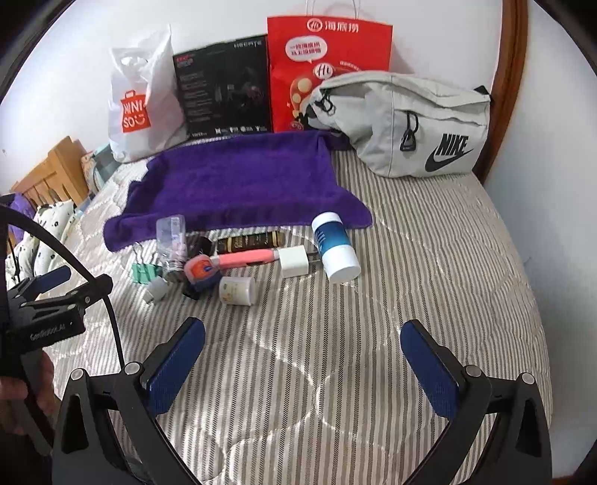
> Estimate where the small cream jar is relative to the camera in 3D, returning x, y, z in meters with axes x right, y down, z forward.
(-0.063, 0.035, 0.210)
> What is the camera-relative position of the dark flat tube, in meters, with the axes x right, y down, z forward?
(-0.062, -0.015, 0.267)
> how far is the blue-and-white bottle from the camera along each axis (x right, y down, z forward)? give three numbers in meters.
(0.032, -0.008, 0.233)
